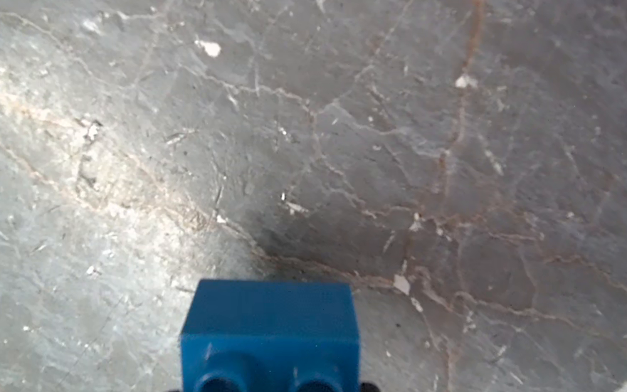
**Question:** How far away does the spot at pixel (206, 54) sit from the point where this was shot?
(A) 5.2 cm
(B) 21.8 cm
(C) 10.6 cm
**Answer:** (C)

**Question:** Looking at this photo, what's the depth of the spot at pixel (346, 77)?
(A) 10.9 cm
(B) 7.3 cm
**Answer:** (A)

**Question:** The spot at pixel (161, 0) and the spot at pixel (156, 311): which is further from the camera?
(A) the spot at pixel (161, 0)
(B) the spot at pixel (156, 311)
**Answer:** (B)

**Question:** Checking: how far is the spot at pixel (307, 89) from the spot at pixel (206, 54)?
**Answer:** 2.4 cm

